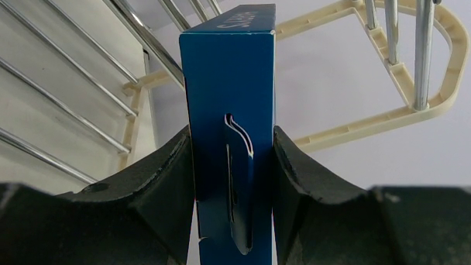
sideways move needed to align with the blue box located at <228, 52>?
Left by 1 mm
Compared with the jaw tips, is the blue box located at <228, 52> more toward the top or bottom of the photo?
Top
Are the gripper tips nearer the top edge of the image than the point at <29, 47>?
No
